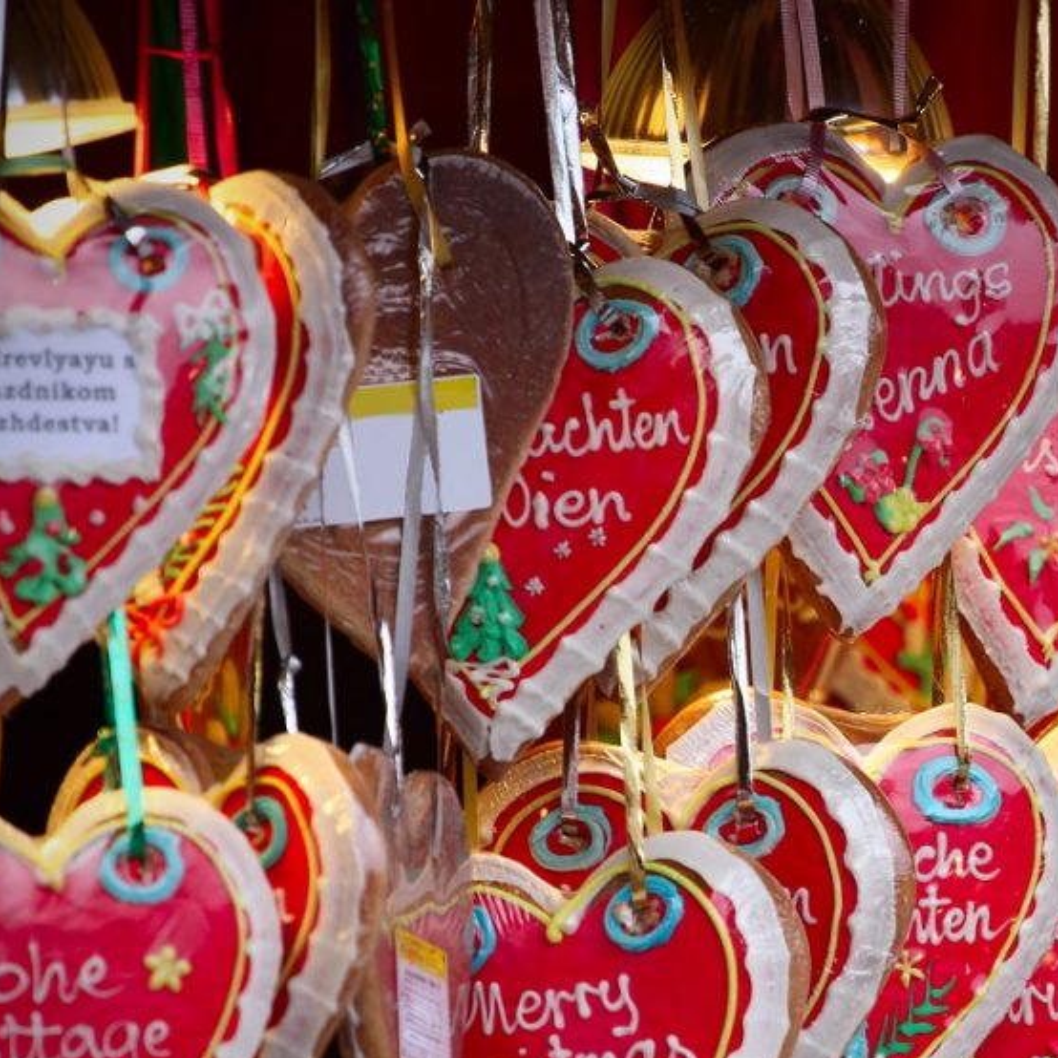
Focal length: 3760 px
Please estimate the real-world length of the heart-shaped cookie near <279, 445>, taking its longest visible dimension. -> Probably 0.2 m.
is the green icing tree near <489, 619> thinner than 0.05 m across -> Yes
